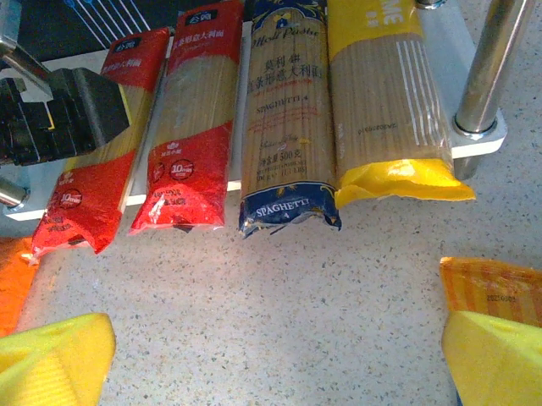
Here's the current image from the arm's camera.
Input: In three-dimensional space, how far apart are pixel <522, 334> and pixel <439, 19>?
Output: Close to 12.9 inches.
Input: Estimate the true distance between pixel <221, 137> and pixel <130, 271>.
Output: I'd say 7.3 inches.
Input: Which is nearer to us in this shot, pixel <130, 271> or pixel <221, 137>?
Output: I'd say pixel <221, 137>.
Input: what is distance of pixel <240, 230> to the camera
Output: 9.8 inches, roughly.
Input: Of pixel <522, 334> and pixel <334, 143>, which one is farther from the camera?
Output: Pixel <334, 143> is deeper.
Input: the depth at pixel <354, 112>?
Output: Pixel <354, 112> sits about 10.0 inches away.
